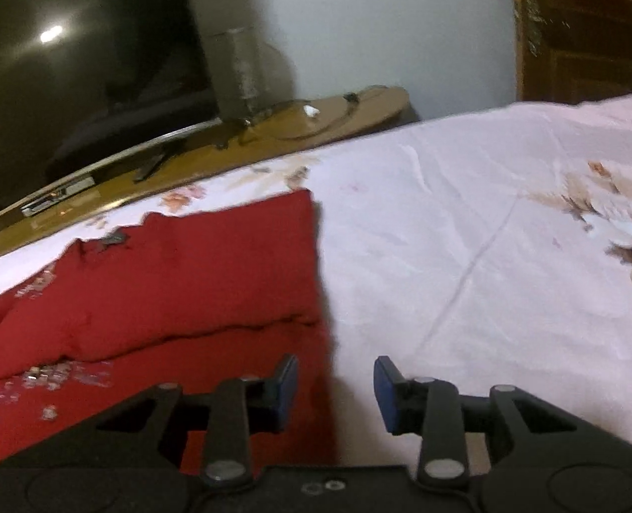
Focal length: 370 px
<question>camera-to-surface at 132,28 minus camera-to-surface at 230,225? Tell me briefly.</question>
<answer>The surface at 132,28 is farther by 33.0 cm.</answer>
<question>camera to the bedsheet located at 496,237 distance pls
Tell me briefly.</question>
<answer>The camera is 26.0 cm from the bedsheet located at 496,237.</answer>
<question>Please verify whether the lens is less than 9 cm from the surface at 219,445.</question>
<answer>yes</answer>
<question>Which is closer to where the photo was taken from, the red garment located at 161,287 or the wooden door located at 595,18? Tell me briefly.</question>
<answer>Should be the red garment.</answer>
<question>Estimate depth: the surface at 401,70. Tell me briefly.</question>
<answer>Depth: 106.4 cm.</answer>
<question>distance from the red garment located at 161,287 to the wooden door located at 595,18? Tell me briefly.</question>
<answer>I'd say 152.8 cm.</answer>
<question>What's the z-distance of the surface at 461,200 from the camera? Tell me briefly.</question>
<answer>Roughly 30.9 cm from the viewpoint.</answer>
<question>What is the direct line distance between the bedsheet located at 496,237 and the surface at 219,445? Tell me briefly.</question>
<answer>Estimated: 25.8 cm.</answer>
